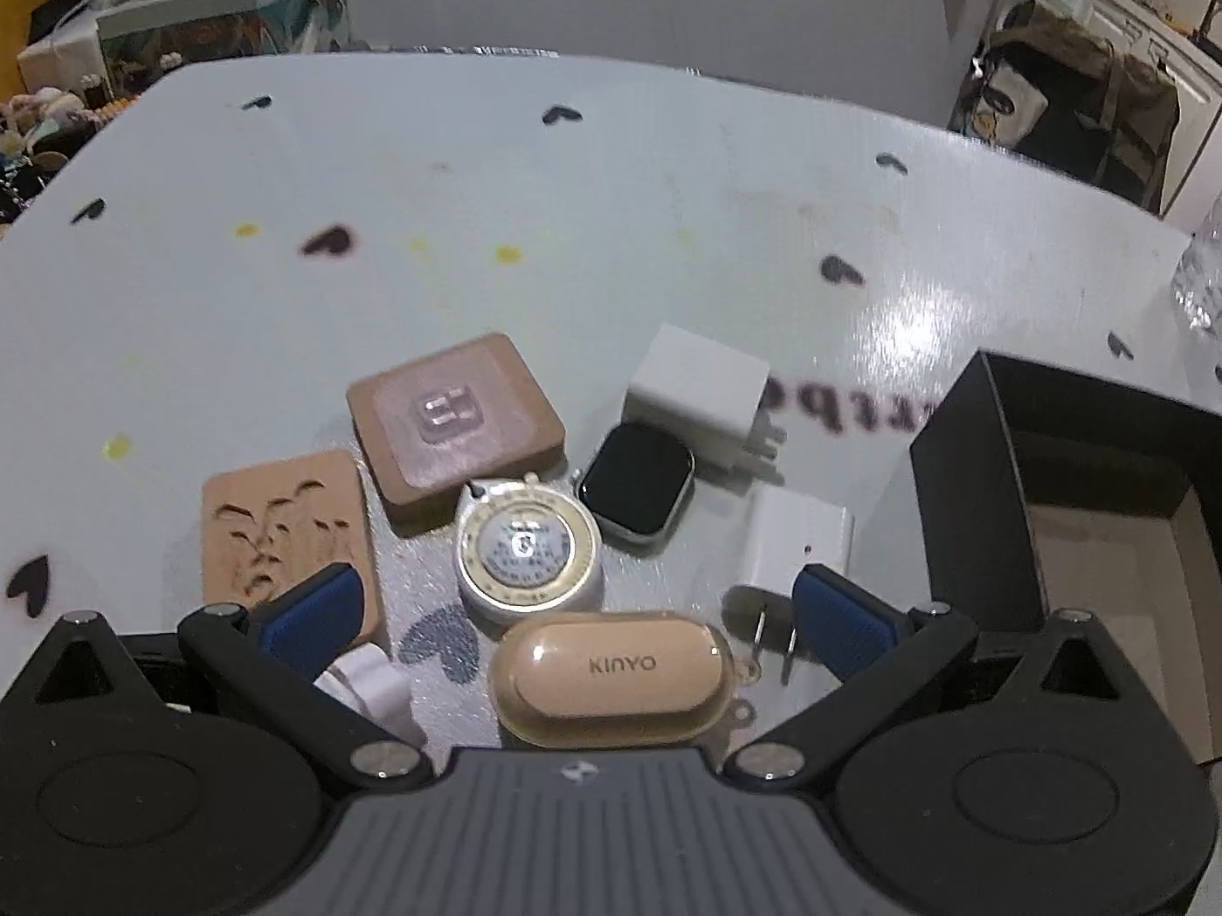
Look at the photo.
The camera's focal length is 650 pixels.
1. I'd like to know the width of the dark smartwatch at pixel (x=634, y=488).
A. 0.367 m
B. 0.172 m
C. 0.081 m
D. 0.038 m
D.
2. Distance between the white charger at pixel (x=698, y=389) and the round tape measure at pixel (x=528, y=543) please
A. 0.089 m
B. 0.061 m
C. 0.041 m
A.
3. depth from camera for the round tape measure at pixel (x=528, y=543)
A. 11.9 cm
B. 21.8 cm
B.
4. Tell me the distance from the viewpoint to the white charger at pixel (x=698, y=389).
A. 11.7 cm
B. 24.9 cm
B.
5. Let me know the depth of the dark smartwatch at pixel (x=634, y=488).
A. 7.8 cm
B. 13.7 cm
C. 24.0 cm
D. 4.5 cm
C.
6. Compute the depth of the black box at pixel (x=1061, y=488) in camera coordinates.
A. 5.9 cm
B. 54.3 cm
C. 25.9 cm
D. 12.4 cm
C.
